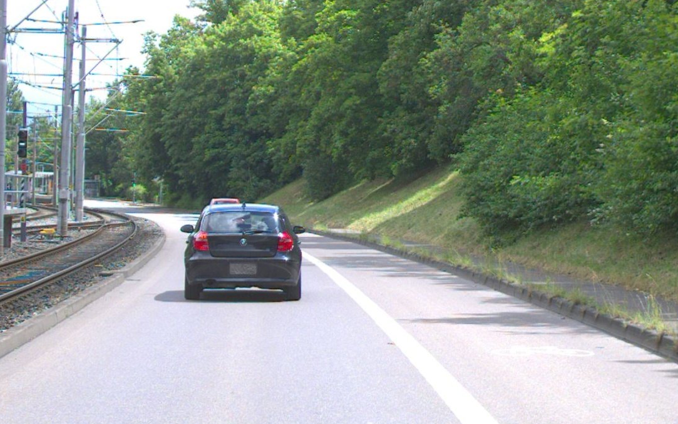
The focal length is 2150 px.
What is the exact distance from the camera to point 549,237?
46457 millimetres

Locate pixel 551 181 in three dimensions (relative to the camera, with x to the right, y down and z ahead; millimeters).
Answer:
(4150, -580, 41768)

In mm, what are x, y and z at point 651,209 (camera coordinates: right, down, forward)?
(5383, -46, 36893)

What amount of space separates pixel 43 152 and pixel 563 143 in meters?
21.6

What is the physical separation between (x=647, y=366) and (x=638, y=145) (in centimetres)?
1631

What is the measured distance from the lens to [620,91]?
40.3m

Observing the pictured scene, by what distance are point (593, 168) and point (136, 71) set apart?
129 feet

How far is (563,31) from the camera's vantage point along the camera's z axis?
1733 inches

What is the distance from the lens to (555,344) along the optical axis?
2230 centimetres

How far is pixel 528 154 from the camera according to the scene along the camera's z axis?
4849 cm

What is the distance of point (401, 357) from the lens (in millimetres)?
20297

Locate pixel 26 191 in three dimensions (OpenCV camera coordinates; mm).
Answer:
(-7932, -510, 54552)

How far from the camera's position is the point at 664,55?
36.7 m

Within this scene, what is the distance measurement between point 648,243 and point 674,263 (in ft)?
11.7

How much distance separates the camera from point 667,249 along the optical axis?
3432 cm

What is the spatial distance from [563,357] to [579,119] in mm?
21032

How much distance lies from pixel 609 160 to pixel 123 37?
135ft

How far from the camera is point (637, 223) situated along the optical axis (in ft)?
121
